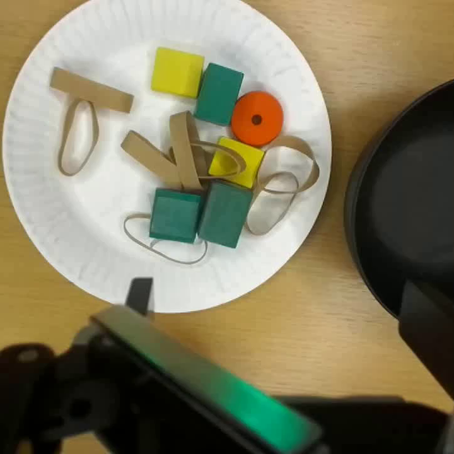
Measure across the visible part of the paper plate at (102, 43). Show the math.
True size ~ 22.9 cm
Edge pixels: (3, 156), (330, 156)
Size in pixels = 330 - 3 = 327 px
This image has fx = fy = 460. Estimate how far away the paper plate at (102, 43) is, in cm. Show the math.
Depth = focal length * true size / size in pixels = 460 * 22.9 / 327 = 32.2 cm
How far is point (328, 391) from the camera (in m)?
0.38
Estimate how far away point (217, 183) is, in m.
0.31
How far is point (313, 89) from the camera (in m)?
0.32
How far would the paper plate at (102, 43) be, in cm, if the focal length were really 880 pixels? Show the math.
Depth = focal length * true size / size in pixels = 880 * 22.9 / 327 = 61.6 cm
